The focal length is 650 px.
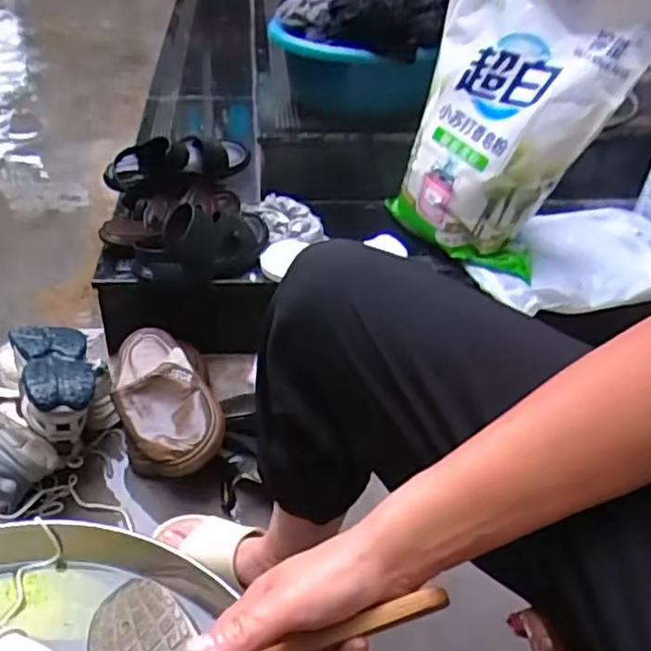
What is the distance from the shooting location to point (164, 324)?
1123 mm

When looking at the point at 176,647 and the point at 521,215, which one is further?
the point at 521,215

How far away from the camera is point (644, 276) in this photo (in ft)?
3.85

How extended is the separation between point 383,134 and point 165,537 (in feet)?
2.71

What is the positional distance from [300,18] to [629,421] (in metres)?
1.12

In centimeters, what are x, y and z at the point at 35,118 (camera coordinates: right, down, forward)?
(-90.4, -63.7, 200.6)

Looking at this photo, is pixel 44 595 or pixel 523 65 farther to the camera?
pixel 523 65

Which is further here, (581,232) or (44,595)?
(581,232)

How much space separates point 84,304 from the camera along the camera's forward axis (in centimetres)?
133.2

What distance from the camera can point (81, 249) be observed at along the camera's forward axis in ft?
4.72

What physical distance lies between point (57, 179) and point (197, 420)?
4.628 feet

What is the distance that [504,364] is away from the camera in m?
0.47

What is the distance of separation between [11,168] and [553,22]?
5.235ft

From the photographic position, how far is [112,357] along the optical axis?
3.749 ft

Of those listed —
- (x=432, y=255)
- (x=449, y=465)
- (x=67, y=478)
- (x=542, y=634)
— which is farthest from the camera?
(x=432, y=255)

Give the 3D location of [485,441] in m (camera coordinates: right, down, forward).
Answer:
(0.089, 0.068, 0.387)

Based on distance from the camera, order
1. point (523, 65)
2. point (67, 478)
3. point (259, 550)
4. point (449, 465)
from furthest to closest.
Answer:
1. point (523, 65)
2. point (67, 478)
3. point (259, 550)
4. point (449, 465)

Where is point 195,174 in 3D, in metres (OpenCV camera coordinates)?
(-0.240, -0.269, 1.200)

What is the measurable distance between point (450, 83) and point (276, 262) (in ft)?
1.27

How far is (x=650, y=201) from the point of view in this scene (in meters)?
1.31

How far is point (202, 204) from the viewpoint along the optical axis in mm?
1151

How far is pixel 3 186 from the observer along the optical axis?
198.5cm

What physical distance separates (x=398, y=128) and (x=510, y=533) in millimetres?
1012
